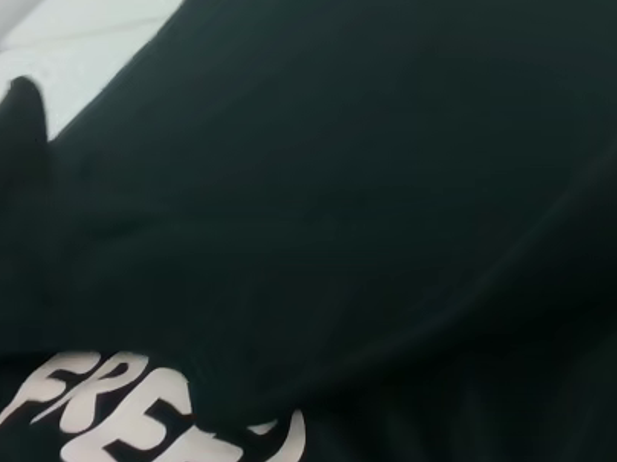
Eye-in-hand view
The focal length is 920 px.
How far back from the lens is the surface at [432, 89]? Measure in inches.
That's 16.9 in.
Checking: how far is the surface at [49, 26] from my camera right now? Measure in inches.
Roughly 34.0 in from the viewpoint.
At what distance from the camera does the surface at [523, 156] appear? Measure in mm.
Depth: 365 mm.
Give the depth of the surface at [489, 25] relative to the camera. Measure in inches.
That's 17.6 in.
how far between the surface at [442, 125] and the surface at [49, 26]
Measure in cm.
It comes to 56.6 cm.
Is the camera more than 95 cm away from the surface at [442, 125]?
no
